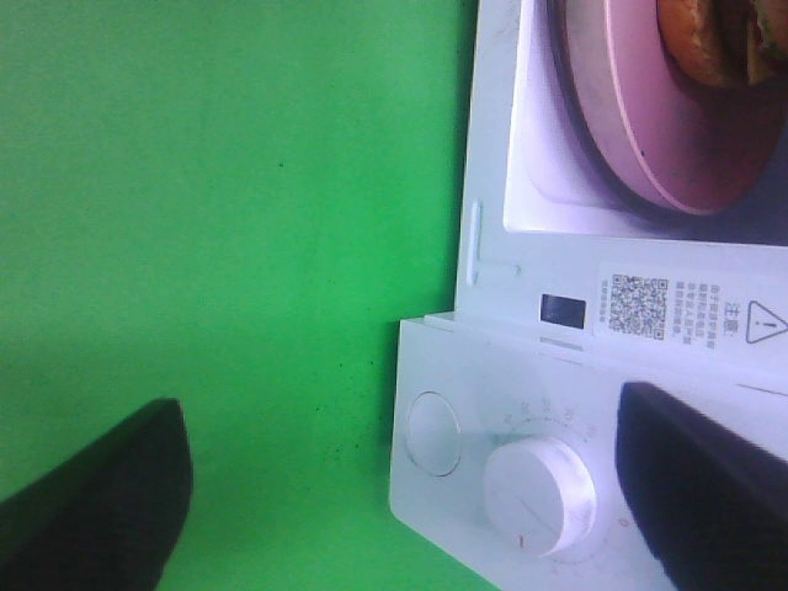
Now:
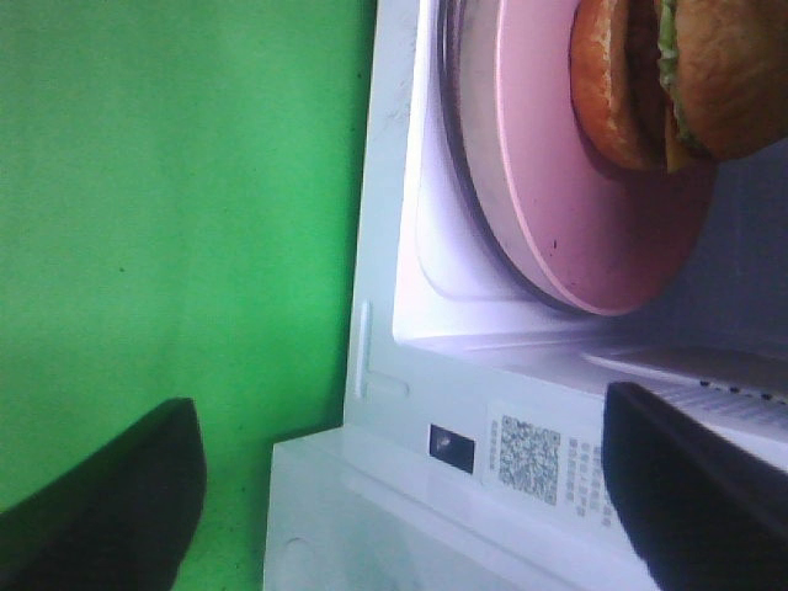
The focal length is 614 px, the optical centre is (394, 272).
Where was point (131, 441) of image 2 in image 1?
on the gripper
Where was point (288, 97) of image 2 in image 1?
[407, 22]
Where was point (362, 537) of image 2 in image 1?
[490, 379]
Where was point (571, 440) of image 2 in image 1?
[679, 283]
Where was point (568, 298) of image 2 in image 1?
[660, 193]
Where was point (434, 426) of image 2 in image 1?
[545, 295]
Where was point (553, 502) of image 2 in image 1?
[661, 338]
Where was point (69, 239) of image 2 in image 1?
[244, 134]
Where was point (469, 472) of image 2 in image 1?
[580, 327]
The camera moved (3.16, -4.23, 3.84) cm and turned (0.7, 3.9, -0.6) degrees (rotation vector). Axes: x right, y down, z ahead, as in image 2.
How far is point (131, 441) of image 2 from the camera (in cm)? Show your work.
Match in image 1: it moves with the camera, so can't triangulate
Depth: about 9.7 cm
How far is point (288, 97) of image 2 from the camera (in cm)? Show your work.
Match in image 1: (407, 22)
Lens distortion: small
Without the rotation = (407, 22) rotated by (-0.7, -3.9, 0.6) degrees = (368, 30)
Disparity in x = 368 - 288 = 80 px
Pixels from centre = 368 - 394 = -26 px
Depth = (focal length * move right - pixels from centre * move ahead) / disparity = (614 * 3.16 - (-26) * 3.84) / 80 = (1940.24 - (-99.84)) / 80 = 2040.08 / 80 = 25.5 cm
